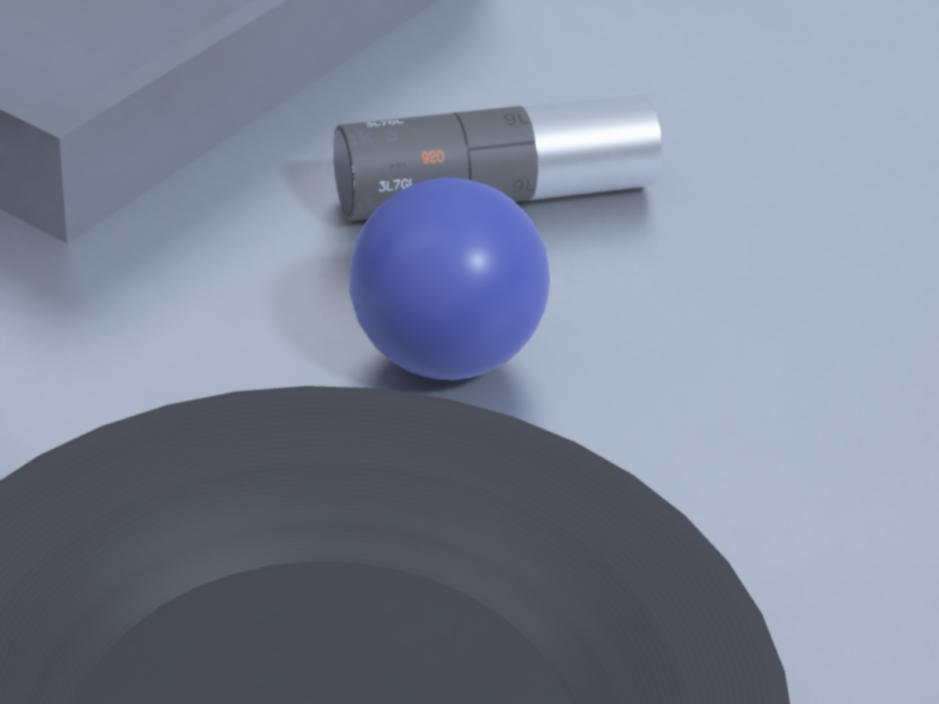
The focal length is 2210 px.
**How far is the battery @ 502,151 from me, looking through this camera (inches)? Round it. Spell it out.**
Nineteen inches

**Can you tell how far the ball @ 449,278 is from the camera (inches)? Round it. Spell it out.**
Sixteen inches

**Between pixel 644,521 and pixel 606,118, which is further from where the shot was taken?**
Pixel 606,118

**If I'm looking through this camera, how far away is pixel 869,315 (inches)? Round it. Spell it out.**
Eighteen inches

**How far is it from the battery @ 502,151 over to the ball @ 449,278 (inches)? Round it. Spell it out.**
Three inches

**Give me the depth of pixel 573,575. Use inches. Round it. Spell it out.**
Fifteen inches

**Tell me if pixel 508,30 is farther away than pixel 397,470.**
Yes

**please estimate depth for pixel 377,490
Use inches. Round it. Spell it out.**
Sixteen inches

